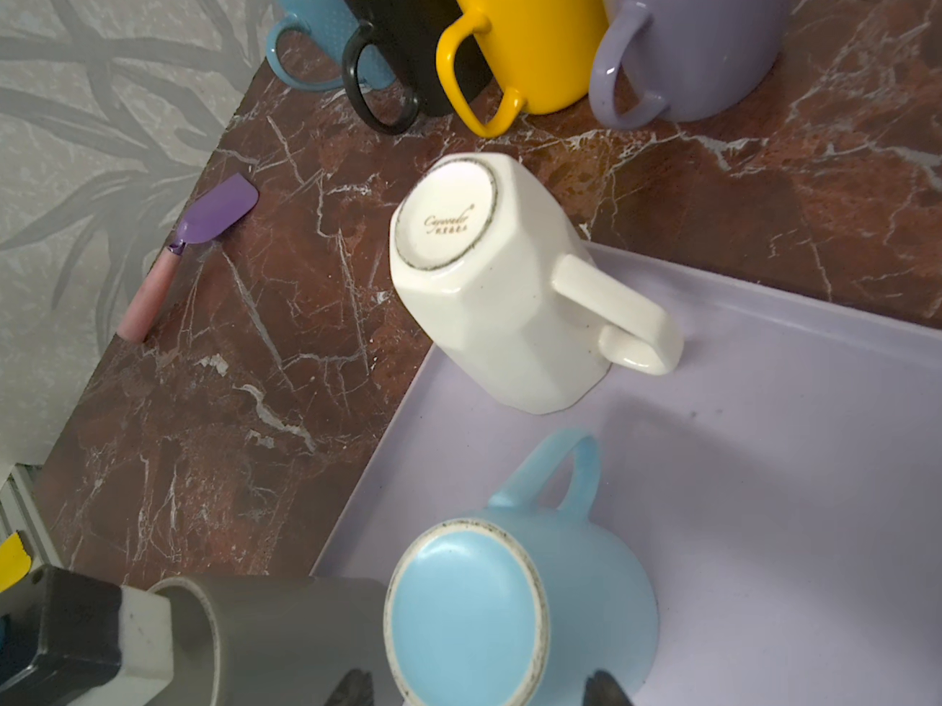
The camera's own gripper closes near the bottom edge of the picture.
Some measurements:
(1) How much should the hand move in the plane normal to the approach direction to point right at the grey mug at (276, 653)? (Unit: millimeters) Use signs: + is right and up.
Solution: [-77, -83]
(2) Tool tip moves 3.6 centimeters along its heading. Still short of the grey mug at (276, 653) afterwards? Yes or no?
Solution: Yes
